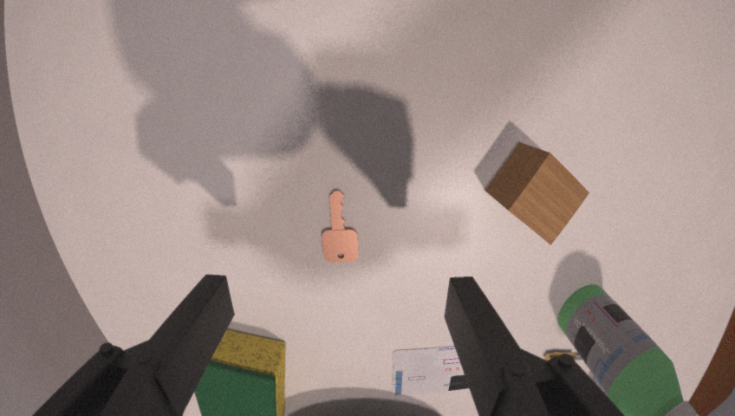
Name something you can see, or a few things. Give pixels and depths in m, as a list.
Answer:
- sponge (243,378): 0.182 m
- card (426,371): 0.230 m
- bottle (621,355): 0.142 m
- cube (537,191): 0.147 m
- key (339,234): 0.190 m

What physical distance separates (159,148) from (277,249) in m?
0.101

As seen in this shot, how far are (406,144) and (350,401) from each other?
0.701ft

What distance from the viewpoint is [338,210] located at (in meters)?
0.185

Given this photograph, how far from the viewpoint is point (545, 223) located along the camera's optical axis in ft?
0.499

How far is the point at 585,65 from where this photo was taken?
0.515ft

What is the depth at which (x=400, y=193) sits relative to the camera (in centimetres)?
18.5

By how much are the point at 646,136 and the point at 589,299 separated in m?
0.126

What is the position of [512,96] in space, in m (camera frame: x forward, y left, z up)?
(0.166, -0.082, 0.063)

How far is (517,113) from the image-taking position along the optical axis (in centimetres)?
16.9

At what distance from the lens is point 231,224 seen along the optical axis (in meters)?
0.191

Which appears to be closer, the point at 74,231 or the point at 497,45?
the point at 497,45

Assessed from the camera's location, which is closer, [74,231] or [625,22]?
[625,22]

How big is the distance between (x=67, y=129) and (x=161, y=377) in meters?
0.225

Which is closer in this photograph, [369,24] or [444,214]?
[369,24]

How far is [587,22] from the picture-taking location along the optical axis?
0.148 m

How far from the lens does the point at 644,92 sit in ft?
0.523

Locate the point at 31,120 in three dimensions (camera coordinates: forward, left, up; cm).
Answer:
(16.2, 28.2, 7.4)
